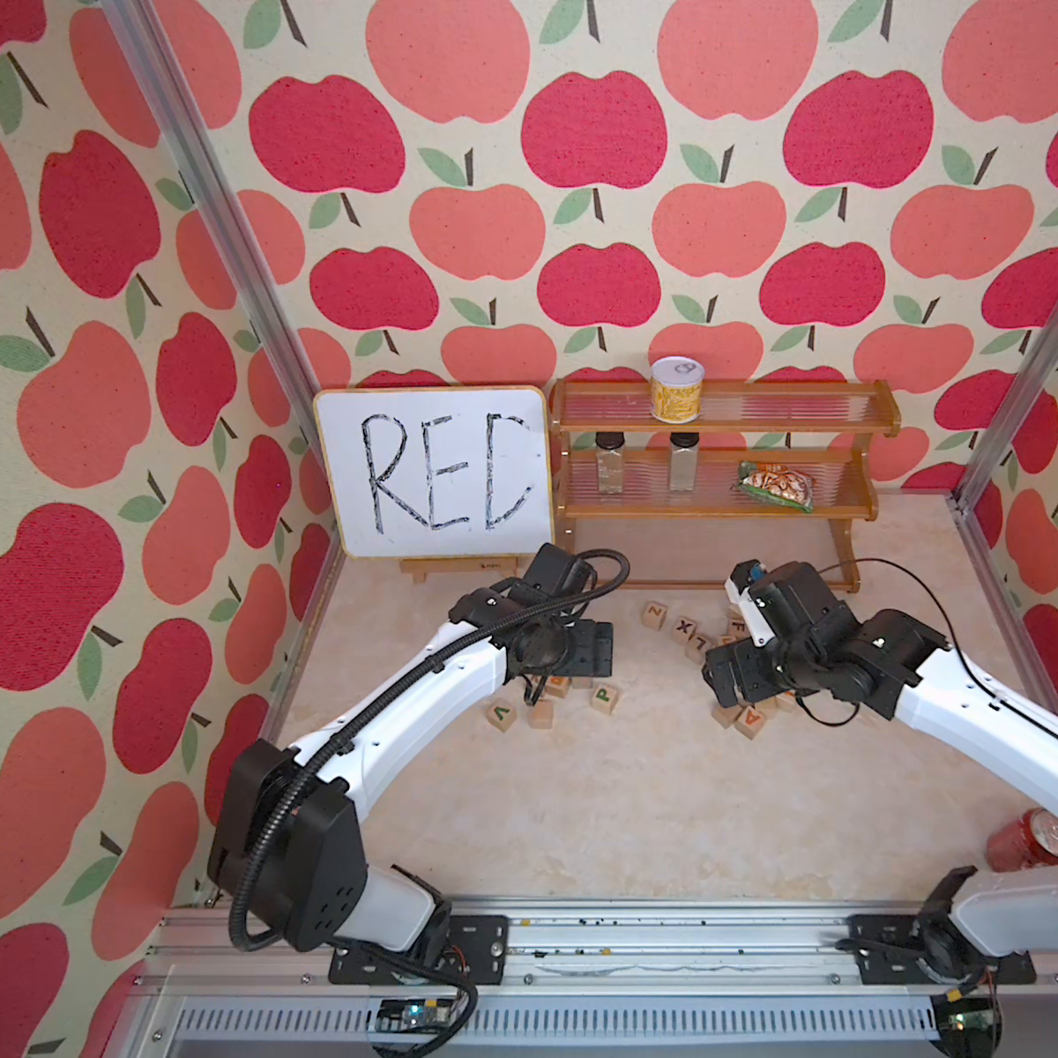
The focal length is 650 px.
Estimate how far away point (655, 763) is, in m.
0.900
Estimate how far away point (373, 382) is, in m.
1.078
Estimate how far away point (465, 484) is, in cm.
101.6
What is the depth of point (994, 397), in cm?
109.9
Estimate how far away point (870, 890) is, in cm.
79.5
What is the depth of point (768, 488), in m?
0.955
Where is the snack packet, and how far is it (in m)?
(794, 486), 0.954 m
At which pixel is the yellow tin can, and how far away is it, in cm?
(677, 385), 88.0 cm
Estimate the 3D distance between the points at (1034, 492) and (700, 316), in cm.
62.4
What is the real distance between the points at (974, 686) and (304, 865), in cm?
49.6
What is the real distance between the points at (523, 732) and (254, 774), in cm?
52.4
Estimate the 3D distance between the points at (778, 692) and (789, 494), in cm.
35.5
